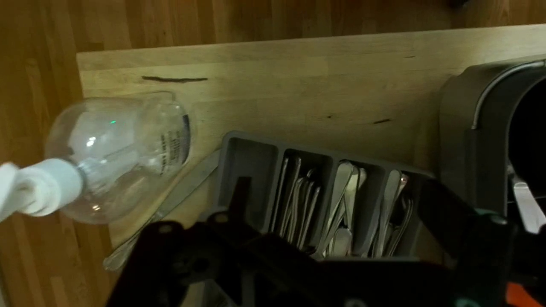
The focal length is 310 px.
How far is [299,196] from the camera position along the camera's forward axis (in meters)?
0.392

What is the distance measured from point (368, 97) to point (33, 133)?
1.497 m

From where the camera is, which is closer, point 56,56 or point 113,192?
point 113,192

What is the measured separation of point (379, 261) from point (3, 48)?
5.583 ft

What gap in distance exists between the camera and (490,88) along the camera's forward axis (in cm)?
26.8

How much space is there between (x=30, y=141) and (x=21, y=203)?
1508mm

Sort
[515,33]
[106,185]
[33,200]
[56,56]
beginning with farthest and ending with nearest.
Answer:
[56,56]
[515,33]
[106,185]
[33,200]

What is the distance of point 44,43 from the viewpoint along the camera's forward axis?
49.74 inches

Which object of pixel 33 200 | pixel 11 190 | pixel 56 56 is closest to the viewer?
pixel 11 190

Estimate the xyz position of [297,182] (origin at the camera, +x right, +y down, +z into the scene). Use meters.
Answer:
(0.027, 0.033, 0.377)

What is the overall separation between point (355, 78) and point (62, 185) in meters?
0.319

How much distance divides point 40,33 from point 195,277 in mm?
1554

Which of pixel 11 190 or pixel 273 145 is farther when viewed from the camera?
pixel 273 145

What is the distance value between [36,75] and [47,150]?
1405 mm

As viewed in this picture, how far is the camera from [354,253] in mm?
416

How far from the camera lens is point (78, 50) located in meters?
1.264

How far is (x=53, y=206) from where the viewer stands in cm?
18.1

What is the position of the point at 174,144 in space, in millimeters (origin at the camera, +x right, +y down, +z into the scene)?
(-100, -10, 309)

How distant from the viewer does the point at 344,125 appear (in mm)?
396

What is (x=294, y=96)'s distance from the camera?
15.33 inches

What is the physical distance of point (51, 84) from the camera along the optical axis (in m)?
1.296

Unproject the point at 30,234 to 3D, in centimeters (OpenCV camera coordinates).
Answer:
(-113.3, 36.8, 144.8)
